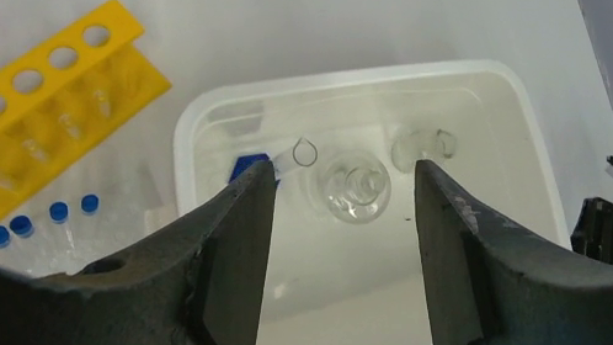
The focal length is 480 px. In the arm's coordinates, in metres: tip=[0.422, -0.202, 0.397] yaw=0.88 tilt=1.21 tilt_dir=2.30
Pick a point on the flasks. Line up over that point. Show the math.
Flasks: at (355, 187)
Going straight down, the gripper lands at: (200, 229)
Error right in the picture ~ 0.143 m
Error up in the picture ~ 0.042 m
Picture right, in the arm's axes = (cos(yaw), sin(yaw)) = (cos(0.88), sin(0.88)) = (0.637, 0.771)
Picture up, in the arm's axes = (-sin(yaw), cos(yaw)) = (-0.771, 0.637)
Move = error right * picture right + error up * picture up = 0.143 * (0.637, 0.771) + 0.042 * (-0.771, 0.637) = (0.059, 0.137) m
Target = tip + move = (0.422, -0.202) + (0.059, 0.137) = (0.481, -0.065) m
Length of the move = sqrt(0.059**2 + 0.137**2) = 0.149 m
Lined up before the move (within 0.02 m)? 0.149 >= 0.02, so no
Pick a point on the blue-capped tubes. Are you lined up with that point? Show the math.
Blue-capped tubes: at (59, 212)
Going straight down, the gripper lands at: (200, 229)
Error right in the picture ~ -0.116 m
Error up in the picture ~ 0.008 m
Picture right, in the arm's axes = (cos(yaw), sin(yaw)) = (cos(0.88), sin(0.88)) = (0.637, 0.771)
Picture up, in the arm's axes = (-sin(yaw), cos(yaw)) = (-0.771, 0.637)
Move = error right * picture right + error up * picture up = -0.116 * (0.637, 0.771) + 0.008 * (-0.771, 0.637) = (-0.080, -0.084) m
Target = tip + move = (0.422, -0.202) + (-0.080, -0.084) = (0.342, -0.286) m
Length of the move = sqrt((-0.080)**2 + (-0.084)**2) = 0.116 m
Lined up (within 0.02 m)? 0.116 >= 0.02, so no
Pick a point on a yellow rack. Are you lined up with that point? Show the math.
Yellow rack: at (47, 77)
Going straight down, the gripper lands at: (200, 229)
Error right in the picture ~ -0.140 m
Error up in the picture ~ 0.113 m
Picture right, in the arm's axes = (cos(yaw), sin(yaw)) = (cos(0.88), sin(0.88)) = (0.637, 0.771)
Picture up, in the arm's axes = (-sin(yaw), cos(yaw)) = (-0.771, 0.637)
Move = error right * picture right + error up * picture up = -0.140 * (0.637, 0.771) + 0.113 * (-0.771, 0.637) = (-0.176, -0.036) m
Target = tip + move = (0.422, -0.202) + (-0.176, -0.036) = (0.246, -0.238) m
Length of the move = sqrt((-0.176)**2 + (-0.036)**2) = 0.180 m
Lined up (within 0.02 m)? 0.180 >= 0.02, so no
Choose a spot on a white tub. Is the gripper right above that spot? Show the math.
White tub: at (355, 78)
Going straight down, the gripper lands at: (200, 229)
Error right in the picture ~ 0.094 m
Error up in the picture ~ 0.114 m
Picture right, in the arm's axes = (cos(yaw), sin(yaw)) = (cos(0.88), sin(0.88)) = (0.637, 0.771)
Picture up, in the arm's axes = (-sin(yaw), cos(yaw)) = (-0.771, 0.637)
Move = error right * picture right + error up * picture up = 0.094 * (0.637, 0.771) + 0.114 * (-0.771, 0.637) = (-0.028, 0.145) m
Target = tip + move = (0.422, -0.202) + (-0.028, 0.145) = (0.394, -0.057) m
Length of the move = sqrt((-0.028)**2 + 0.145**2) = 0.148 m
Lined up (within 0.02 m)? 0.148 >= 0.02, so no
